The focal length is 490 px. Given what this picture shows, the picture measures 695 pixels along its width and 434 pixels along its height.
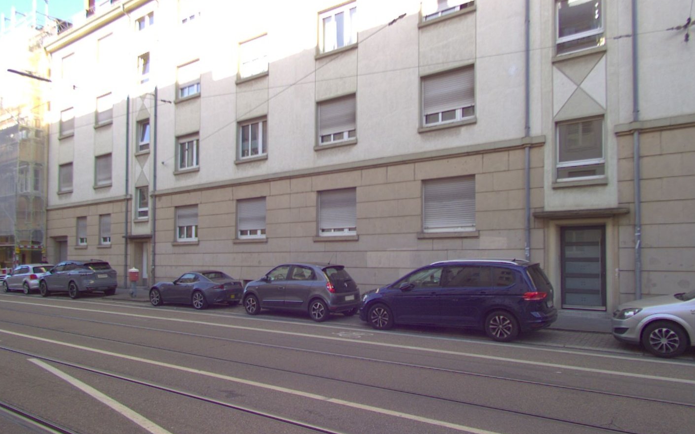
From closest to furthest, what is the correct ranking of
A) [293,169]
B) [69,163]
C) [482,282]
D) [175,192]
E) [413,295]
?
1. [482,282]
2. [413,295]
3. [293,169]
4. [175,192]
5. [69,163]

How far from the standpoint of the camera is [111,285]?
805 inches

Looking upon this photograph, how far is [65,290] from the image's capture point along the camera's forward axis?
20.1 metres

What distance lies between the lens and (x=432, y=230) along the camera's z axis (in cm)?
1556

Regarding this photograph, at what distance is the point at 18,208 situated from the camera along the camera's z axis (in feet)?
97.0

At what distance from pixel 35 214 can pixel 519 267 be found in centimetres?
2930

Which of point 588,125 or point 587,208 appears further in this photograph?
point 588,125

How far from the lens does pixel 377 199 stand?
16470 millimetres

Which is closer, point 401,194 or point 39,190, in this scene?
point 401,194

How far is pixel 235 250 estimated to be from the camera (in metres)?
19.9

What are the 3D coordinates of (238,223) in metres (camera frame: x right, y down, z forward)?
(-4.55, 0.25, 20.16)

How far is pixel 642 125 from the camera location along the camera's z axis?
41.1 ft

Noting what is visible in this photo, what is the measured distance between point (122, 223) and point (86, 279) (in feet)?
18.0

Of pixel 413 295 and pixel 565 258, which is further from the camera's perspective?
pixel 565 258

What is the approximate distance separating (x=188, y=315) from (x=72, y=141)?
1939 centimetres

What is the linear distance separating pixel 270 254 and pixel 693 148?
1320cm

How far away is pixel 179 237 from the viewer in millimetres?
22502

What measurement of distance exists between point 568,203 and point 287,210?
9.58 meters

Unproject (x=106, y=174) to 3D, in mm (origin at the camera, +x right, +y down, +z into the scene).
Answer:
(-13258, -2263, 26178)

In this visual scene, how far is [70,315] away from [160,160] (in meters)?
11.5

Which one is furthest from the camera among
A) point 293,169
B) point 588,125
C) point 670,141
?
point 293,169

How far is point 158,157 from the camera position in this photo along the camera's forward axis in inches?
919

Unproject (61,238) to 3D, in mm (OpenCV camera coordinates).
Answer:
(-17542, 1276, 28773)
